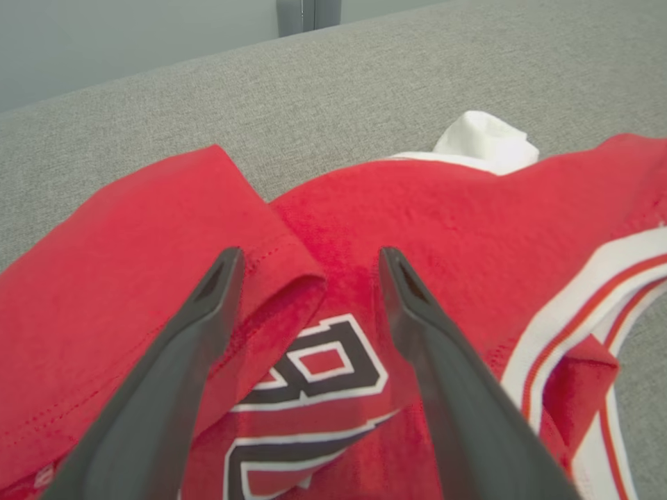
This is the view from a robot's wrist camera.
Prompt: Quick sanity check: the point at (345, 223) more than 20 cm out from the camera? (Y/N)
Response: N

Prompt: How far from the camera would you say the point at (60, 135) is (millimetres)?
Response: 206 mm

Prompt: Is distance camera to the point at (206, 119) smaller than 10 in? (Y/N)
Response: Y

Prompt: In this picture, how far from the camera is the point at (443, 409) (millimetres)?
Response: 67 mm

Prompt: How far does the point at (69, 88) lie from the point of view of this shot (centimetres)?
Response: 46.1 cm

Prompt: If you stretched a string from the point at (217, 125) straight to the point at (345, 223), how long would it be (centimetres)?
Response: 14.1 cm

